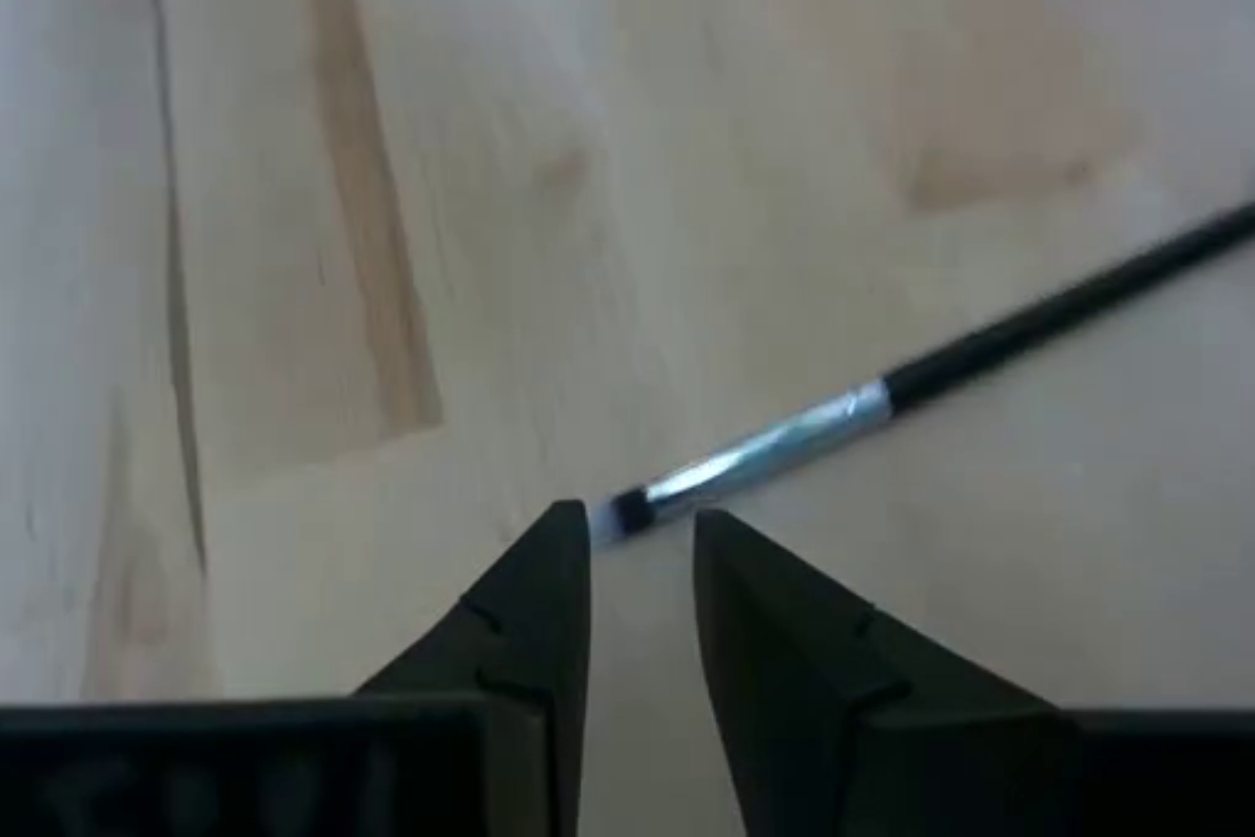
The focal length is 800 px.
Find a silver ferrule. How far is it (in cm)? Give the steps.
Pixel: (857, 409)
Edges: (651, 504), (887, 399)
Apparent size = sqrt((887 - 651)^2 + (504 - 399)^2) = 258 px
Actual size ≈ 4.1 cm
Distance = focal length * actual size / apparent size = 800 * 4.1 / 258 = 12.7 cm
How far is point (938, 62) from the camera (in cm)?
15.2
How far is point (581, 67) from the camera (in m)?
0.161
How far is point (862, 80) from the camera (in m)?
0.152
